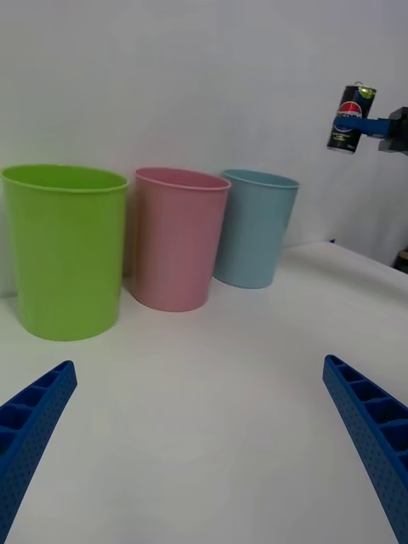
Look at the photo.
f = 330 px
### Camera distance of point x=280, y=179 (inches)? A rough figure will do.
Roughly 28 inches

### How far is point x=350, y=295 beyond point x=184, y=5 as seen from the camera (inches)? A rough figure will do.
Roughly 8 inches

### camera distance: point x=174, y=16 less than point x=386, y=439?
No

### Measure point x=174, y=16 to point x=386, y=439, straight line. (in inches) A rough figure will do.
Roughly 24 inches

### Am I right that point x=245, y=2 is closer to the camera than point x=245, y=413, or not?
No

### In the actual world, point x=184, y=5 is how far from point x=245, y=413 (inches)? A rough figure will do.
Roughly 23 inches

